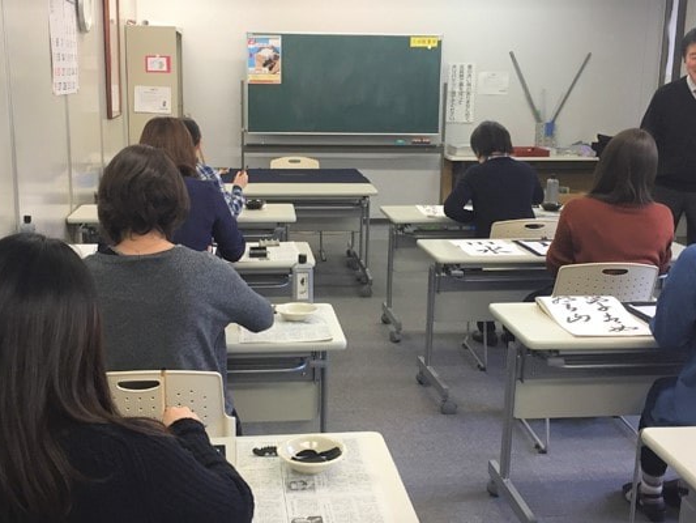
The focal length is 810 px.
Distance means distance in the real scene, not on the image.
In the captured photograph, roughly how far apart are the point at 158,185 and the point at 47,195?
1.96 meters

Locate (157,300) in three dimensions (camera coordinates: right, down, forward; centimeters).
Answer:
(-45, 9, 191)

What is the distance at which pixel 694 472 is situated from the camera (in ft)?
5.13

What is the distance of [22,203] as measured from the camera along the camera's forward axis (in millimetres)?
3302

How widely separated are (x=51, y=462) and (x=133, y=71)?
603 cm

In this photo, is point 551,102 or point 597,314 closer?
point 597,314

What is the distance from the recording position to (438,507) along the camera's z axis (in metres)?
2.83

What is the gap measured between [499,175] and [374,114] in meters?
3.71

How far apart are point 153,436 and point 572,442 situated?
263 cm

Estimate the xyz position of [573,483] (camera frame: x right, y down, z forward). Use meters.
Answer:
(0.84, 0.83, 3.01)

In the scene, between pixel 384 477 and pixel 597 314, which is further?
pixel 597 314

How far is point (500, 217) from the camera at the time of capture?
4.31m

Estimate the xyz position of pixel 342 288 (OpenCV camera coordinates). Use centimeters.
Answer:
(-4, 19, 579)

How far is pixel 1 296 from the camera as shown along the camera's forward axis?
39.1 inches

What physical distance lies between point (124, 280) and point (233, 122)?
6.14 m

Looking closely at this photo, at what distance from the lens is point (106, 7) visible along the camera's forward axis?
556 centimetres

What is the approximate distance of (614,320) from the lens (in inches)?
101

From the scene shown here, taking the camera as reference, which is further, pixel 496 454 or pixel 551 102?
pixel 551 102

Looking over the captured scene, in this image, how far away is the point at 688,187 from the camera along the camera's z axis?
4.29 meters

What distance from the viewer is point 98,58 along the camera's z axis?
5.31 meters

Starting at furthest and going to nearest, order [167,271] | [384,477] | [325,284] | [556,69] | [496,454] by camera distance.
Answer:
[556,69] > [325,284] > [496,454] > [167,271] > [384,477]

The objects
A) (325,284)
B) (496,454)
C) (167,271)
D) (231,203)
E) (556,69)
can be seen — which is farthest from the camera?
(556,69)

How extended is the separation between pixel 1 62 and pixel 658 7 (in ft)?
22.8
